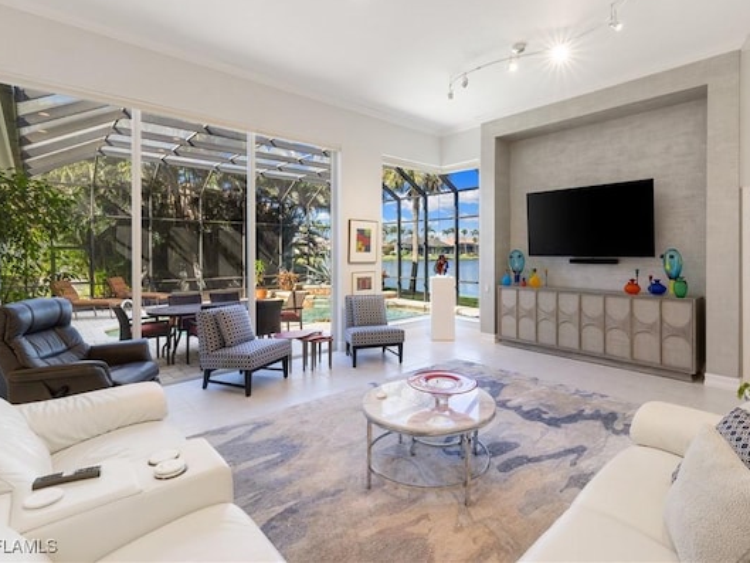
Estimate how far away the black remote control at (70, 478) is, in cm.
146.0
